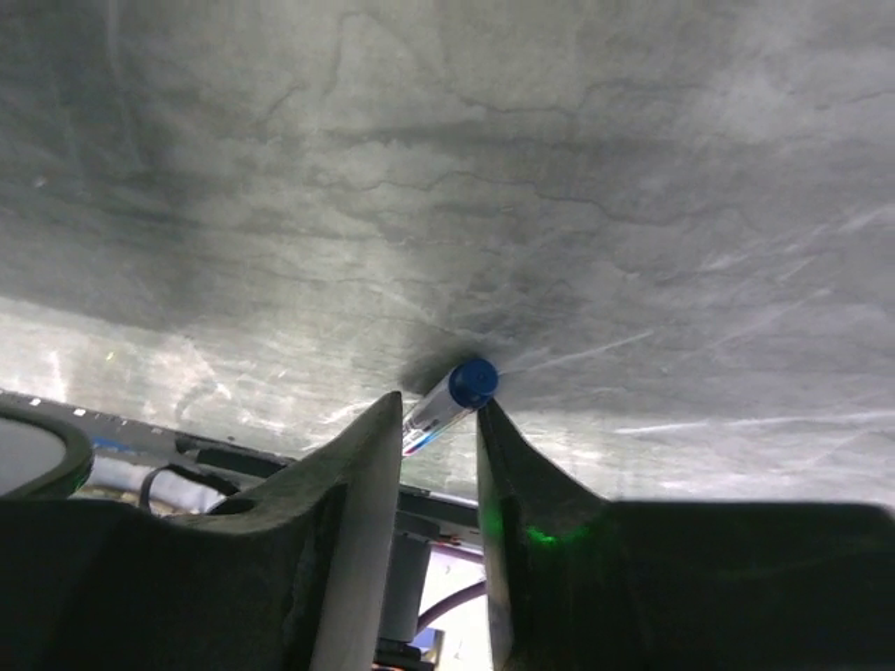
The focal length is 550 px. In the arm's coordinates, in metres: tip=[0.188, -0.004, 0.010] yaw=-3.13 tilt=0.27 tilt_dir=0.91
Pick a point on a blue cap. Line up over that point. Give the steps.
Blue cap: pixel (473, 378)
Going straight down, the gripper lands at: (438, 401)
Offset right in the picture ~ 0.009 m
Offset up in the picture ~ 0.025 m
Picture right, in the arm's axes = (cos(yaw), sin(yaw)) = (cos(-3.13), sin(-3.13)) = (-1.000, -0.012)
Picture up, in the arm's axes = (-sin(yaw), cos(yaw)) = (0.012, -1.000)
Move = offset right * picture right + offset up * picture up = 0.009 * (-1.000, -0.012) + 0.025 * (0.012, -1.000) = (-0.009, -0.025) m
New position = tip + move = (0.188, -0.004) + (-0.009, -0.025) = (0.179, -0.029) m
Distance to move = sqrt((-0.009)**2 + (-0.025)**2) = 0.027 m
Lined up to begin with (within 0.02 m)? 0.027 >= 0.02, so no
